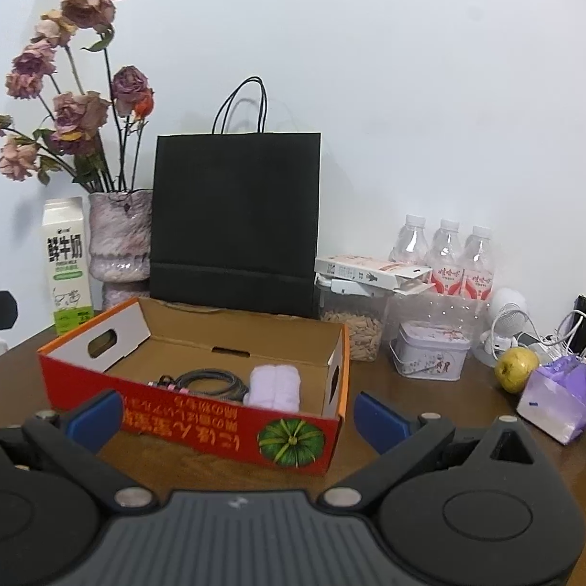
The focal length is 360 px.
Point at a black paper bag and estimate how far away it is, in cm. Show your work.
Location: (234, 213)
Edge pixels: (232, 308), (237, 134)
Size in the image = sqrt((237 - 232)^2 + (308 - 134)^2) = 174 px
True size ≈ 25.5 cm
Depth = focal length * true size / size in the image = 360 * 25.5 / 174 = 52.8 cm
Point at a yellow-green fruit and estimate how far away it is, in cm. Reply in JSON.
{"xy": [514, 369], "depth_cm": 38.6}
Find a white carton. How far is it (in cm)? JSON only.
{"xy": [61, 219], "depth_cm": 51.5}
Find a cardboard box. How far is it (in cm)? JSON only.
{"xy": [141, 340], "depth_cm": 54.9}
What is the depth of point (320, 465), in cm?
29.1
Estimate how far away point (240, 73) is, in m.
0.517
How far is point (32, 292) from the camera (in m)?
0.774
